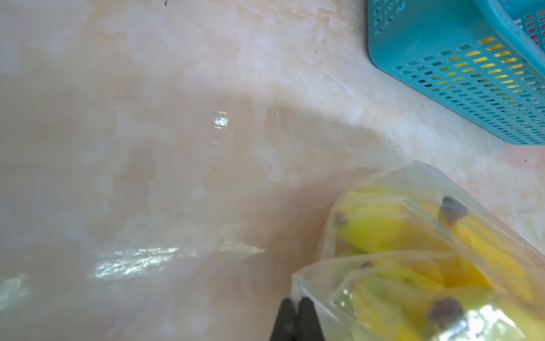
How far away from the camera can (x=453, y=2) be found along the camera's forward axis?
0.159m

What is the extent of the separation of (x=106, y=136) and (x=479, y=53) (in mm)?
228

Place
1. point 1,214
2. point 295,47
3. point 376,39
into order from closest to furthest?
point 1,214 < point 295,47 < point 376,39

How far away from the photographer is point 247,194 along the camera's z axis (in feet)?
0.551

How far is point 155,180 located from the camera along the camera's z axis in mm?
146

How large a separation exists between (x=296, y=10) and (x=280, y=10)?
0.052 ft

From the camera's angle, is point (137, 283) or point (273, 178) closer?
point (137, 283)

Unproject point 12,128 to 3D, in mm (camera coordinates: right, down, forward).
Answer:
(-100, -16, 123)

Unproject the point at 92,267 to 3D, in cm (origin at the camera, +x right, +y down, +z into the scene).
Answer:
(-7.1, 3.5, 12.9)

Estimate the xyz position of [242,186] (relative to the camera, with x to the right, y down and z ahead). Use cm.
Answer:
(-1.6, 0.7, 16.7)

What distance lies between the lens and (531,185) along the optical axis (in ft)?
1.257

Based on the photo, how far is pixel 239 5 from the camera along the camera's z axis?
0.186 meters

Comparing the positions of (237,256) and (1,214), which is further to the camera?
(237,256)

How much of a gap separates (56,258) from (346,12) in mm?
244

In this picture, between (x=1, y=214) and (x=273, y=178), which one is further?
(x=273, y=178)

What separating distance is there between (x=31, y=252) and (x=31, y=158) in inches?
1.30

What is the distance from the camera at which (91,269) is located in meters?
0.129

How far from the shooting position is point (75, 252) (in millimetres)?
127

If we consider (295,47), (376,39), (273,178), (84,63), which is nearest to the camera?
(84,63)

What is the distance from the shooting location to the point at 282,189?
17.9cm

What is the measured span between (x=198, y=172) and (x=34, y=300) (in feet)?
0.244

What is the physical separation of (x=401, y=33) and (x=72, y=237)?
0.223m

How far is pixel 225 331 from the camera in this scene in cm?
15.1
